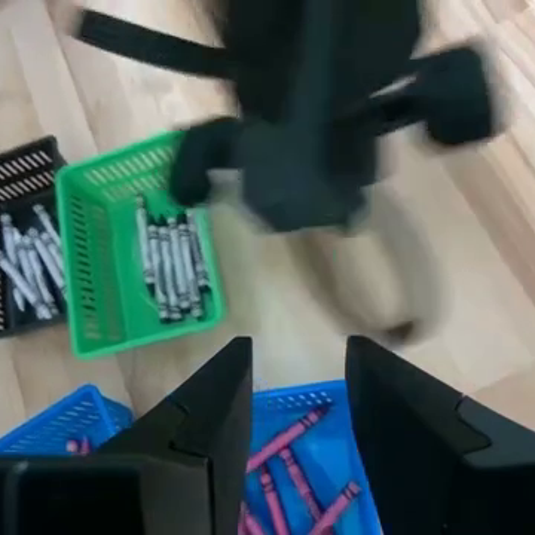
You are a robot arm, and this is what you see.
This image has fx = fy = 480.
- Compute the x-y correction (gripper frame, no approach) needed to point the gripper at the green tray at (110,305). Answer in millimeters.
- Aligning the claw with the green tray at (110,305) in the end effector's frame takes 127 millimeters to the left and 104 millimeters down.
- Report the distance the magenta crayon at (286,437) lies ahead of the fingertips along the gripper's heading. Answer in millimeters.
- About 168 millimeters along the axis.
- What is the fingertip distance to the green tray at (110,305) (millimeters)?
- Looks like 300 millimeters.
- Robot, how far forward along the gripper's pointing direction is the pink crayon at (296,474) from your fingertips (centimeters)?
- 16.0 centimeters.
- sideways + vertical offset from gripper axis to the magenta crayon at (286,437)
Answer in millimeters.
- It's 9 millimeters to the right and 163 millimeters down in the gripper's frame.
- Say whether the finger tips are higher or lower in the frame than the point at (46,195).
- The finger tips are lower in the frame.
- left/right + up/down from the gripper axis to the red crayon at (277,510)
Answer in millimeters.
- The in-plane displacement from the gripper axis to the red crayon at (277,510) amounts to 3 millimeters to the right and 208 millimeters down.
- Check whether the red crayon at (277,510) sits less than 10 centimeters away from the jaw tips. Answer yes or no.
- no
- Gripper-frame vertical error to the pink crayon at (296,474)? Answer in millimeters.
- The TCP, moving up or down in the gripper frame to center on the pink crayon at (296,474), needs to go 188 millimeters down.
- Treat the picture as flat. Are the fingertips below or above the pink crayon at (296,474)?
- In the picture, the fingertips are above the pink crayon at (296,474).
